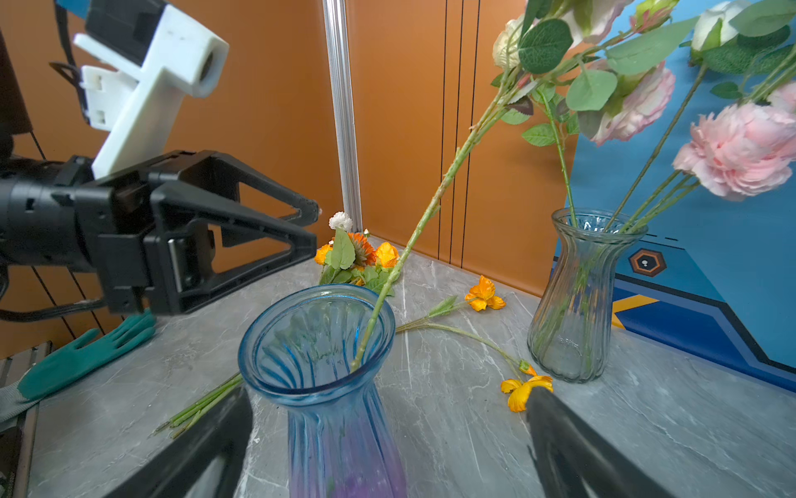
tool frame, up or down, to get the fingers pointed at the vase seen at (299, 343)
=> down
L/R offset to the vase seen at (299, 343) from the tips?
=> left 7.1 cm
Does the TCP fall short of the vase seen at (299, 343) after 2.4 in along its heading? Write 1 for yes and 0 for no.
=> 1
